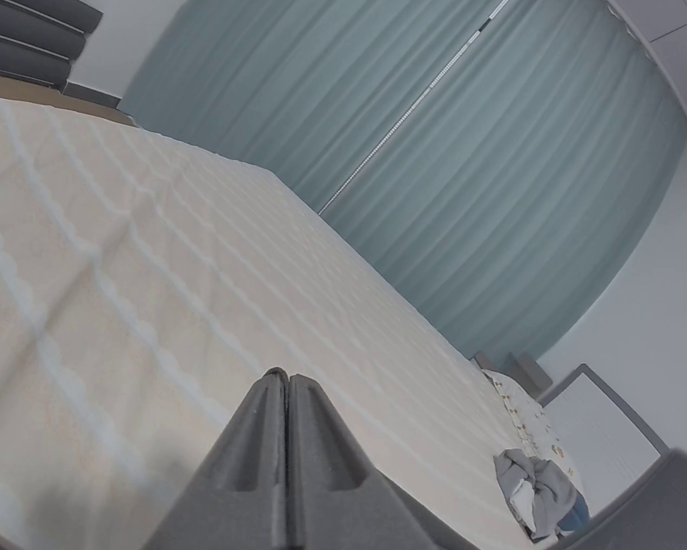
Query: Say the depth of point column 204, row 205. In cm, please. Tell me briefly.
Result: From the viewpoint of this photo, point column 204, row 205 is 44.7 cm away.
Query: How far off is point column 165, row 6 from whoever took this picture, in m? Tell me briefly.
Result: Point column 165, row 6 is at a depth of 1.121 m.
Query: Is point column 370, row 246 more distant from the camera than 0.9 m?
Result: yes
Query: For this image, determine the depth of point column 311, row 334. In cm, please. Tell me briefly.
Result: Point column 311, row 334 lies at roughly 41.5 cm from the camera.
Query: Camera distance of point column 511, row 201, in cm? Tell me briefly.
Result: In camera coordinates, point column 511, row 201 has a depth of 150.9 cm.
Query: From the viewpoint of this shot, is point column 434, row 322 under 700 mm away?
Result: no
